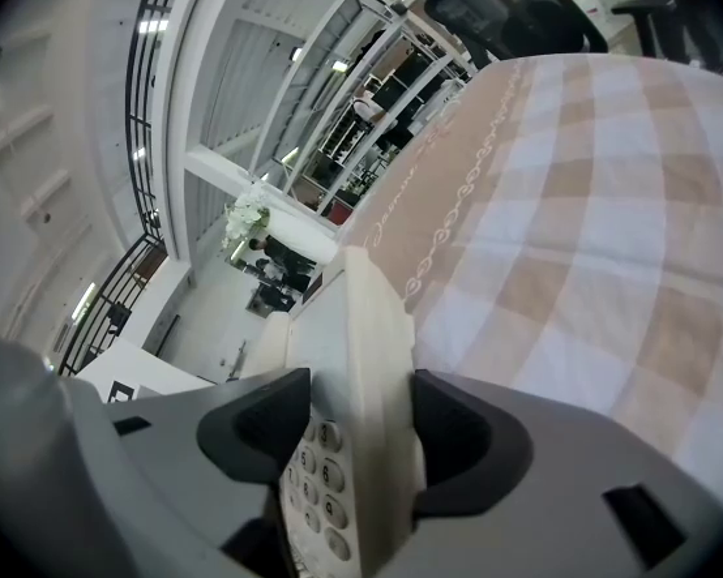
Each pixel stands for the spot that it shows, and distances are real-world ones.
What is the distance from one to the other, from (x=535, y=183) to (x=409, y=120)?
7.925ft

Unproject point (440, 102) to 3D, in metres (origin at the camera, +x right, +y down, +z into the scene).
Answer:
(0.783, -1.825, 1.383)

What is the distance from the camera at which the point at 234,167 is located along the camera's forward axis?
1.645 m

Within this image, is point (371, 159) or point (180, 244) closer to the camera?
point (180, 244)

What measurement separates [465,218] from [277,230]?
0.390 metres

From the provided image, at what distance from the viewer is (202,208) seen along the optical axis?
2628mm

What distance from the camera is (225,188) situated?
1703 millimetres

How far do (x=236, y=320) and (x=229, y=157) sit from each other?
10.865 feet

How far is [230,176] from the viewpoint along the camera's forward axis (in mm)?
1603

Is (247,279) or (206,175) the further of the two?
(247,279)

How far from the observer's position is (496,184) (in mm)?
119

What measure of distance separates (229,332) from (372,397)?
4856mm

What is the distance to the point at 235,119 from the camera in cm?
200.4

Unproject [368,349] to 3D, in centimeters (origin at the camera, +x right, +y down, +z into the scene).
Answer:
(0.3, 2.7, 8.7)

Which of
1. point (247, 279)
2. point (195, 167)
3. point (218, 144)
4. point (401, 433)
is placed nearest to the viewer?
point (401, 433)

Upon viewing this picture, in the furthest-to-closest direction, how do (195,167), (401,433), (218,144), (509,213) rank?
1. (218,144)
2. (195,167)
3. (509,213)
4. (401,433)

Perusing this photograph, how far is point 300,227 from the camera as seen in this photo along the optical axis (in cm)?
42.1

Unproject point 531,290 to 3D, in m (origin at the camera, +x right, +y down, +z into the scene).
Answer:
(0.080, 0.002, 0.076)

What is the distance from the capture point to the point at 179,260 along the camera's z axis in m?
2.924

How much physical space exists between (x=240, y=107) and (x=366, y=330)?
3606 mm

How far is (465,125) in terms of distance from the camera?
192 millimetres

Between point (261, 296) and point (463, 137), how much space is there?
15.287 ft

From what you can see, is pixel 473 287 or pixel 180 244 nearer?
pixel 473 287
